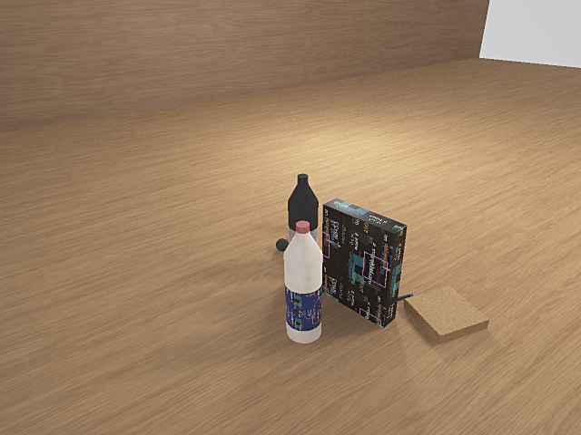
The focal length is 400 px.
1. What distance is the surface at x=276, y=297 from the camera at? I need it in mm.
1132 mm.
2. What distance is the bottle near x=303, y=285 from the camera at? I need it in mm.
894 mm.
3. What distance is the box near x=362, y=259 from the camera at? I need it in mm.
981 mm.
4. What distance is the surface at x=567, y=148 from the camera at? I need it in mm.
2152 mm.
